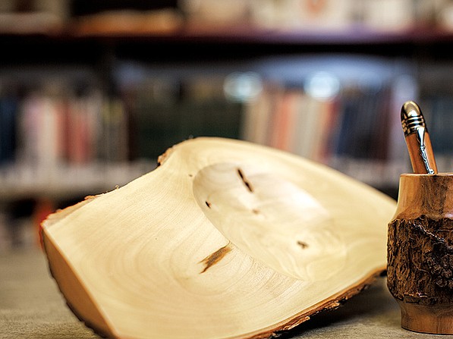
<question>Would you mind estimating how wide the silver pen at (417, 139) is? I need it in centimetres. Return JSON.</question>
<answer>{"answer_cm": 1.5}</answer>
